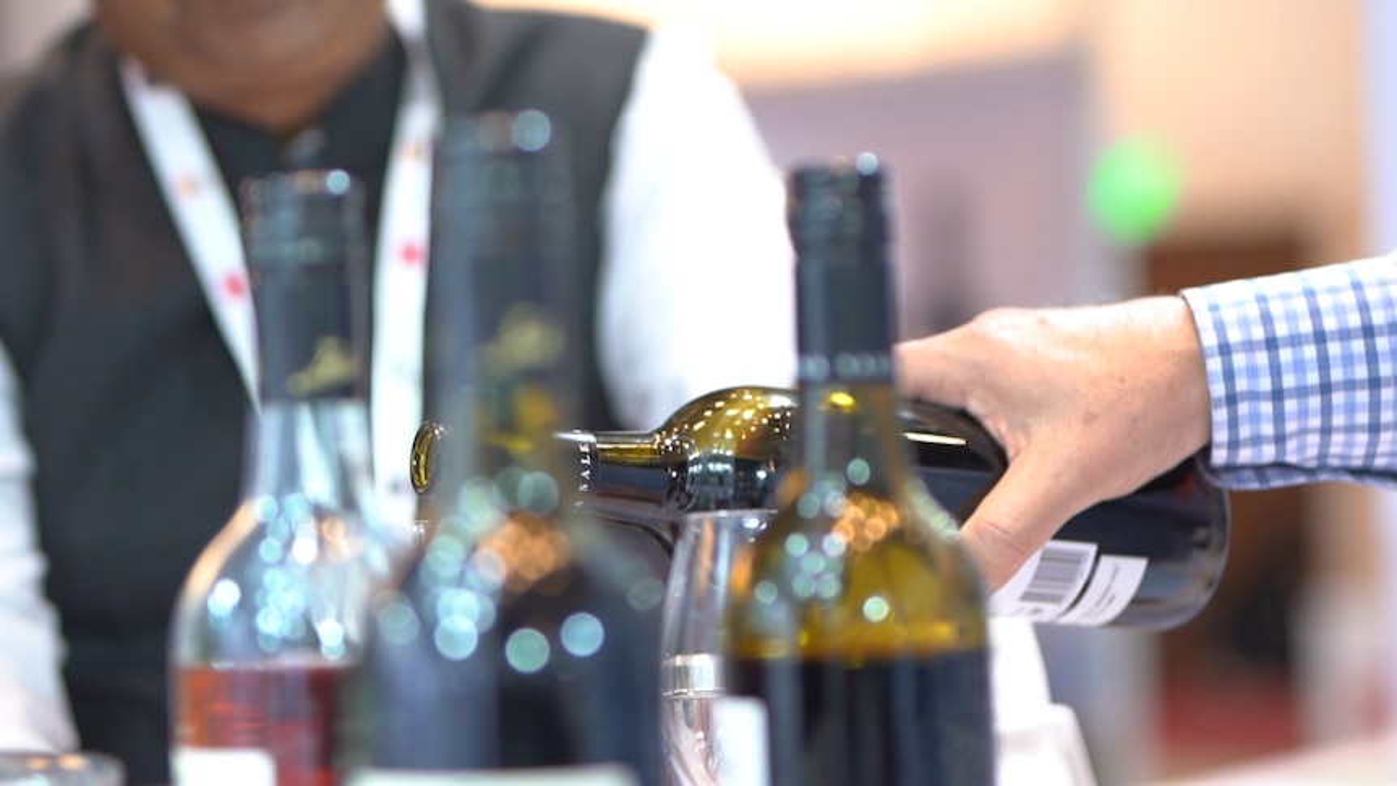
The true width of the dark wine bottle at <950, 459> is 79mm.
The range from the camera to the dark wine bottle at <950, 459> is 1069mm.
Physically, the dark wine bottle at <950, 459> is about 299mm in length.
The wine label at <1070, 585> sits 1046mm from the camera.
